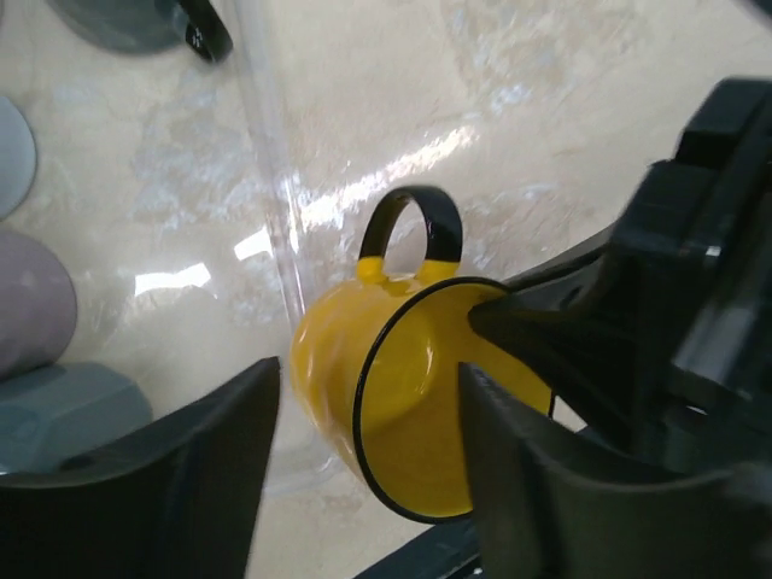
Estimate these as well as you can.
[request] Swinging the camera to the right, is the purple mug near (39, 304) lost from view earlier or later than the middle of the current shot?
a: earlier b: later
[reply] a
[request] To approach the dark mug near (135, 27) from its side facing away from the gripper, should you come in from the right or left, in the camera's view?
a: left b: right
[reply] a
